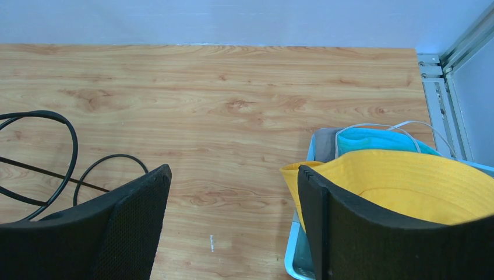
- Suppose the yellow hat at (408, 181) and the grey hat at (326, 143) trade spots. Would the yellow hat at (408, 181) then be the one farther left in the image?
A. yes B. no
- A
- Which of the grey hat at (326, 143) or the yellow hat at (408, 181) could be slid right, as the camera sees it, without getting any closer to the other?
A. the yellow hat B. the grey hat
- A
